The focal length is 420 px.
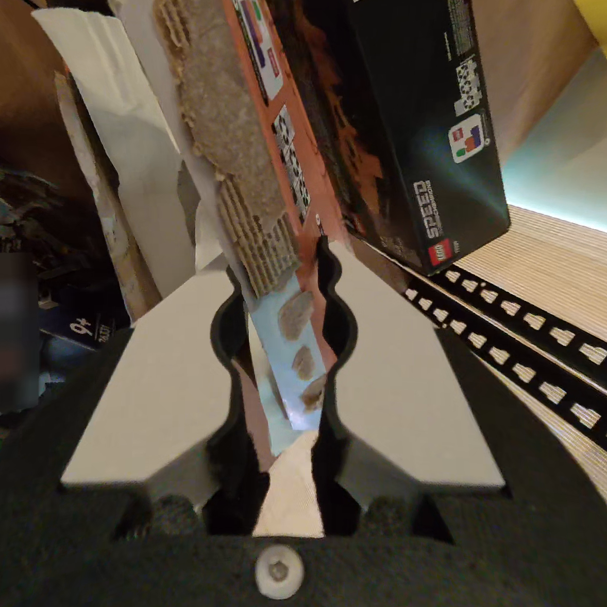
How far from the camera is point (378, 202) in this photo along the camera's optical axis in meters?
0.376

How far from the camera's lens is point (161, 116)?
0.355ft

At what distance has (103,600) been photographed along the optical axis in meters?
0.047

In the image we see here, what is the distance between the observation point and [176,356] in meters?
0.085

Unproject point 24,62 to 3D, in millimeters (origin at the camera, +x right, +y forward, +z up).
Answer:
(-225, 311, 193)

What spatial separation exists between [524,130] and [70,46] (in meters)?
0.547

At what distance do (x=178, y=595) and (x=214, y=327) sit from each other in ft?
0.173

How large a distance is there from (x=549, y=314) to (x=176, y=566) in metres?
0.436

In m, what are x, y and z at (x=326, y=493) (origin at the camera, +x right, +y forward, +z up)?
(0.016, 0.358, -0.158)

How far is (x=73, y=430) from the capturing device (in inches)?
2.73

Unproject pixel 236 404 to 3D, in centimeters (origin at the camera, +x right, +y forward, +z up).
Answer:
(-1.3, 7.5, -1.8)

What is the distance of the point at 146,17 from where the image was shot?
90 millimetres

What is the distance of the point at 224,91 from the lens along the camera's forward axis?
4.00 inches

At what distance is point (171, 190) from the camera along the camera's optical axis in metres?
0.127

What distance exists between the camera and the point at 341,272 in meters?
0.114
